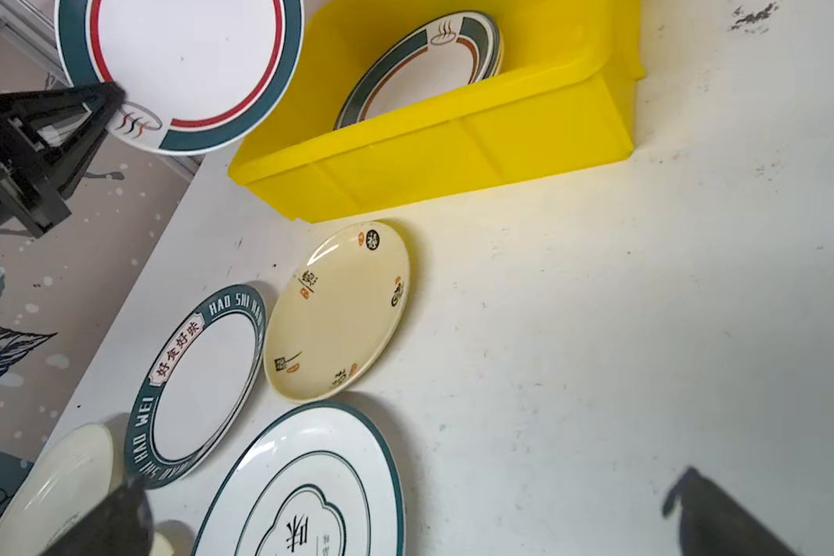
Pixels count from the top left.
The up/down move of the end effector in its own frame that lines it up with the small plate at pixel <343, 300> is 7.2 inches down.
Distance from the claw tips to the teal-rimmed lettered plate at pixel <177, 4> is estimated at 15.4 inches.
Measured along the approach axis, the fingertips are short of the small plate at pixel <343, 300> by 11.9 inches.
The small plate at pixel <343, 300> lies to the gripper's left.
